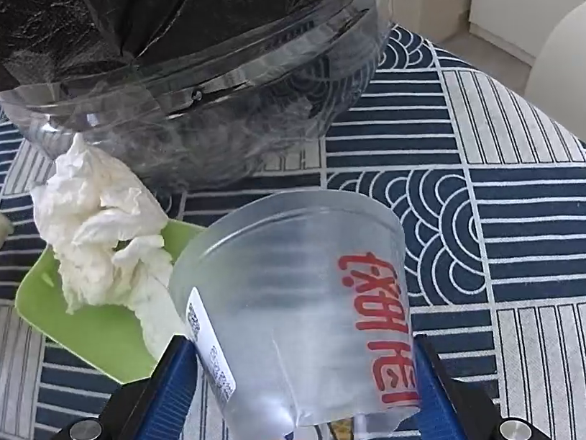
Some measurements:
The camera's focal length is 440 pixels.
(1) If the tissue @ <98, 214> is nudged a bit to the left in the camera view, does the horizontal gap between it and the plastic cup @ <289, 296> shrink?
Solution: no
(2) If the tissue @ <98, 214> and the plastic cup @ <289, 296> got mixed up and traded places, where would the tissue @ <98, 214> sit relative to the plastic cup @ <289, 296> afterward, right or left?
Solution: right
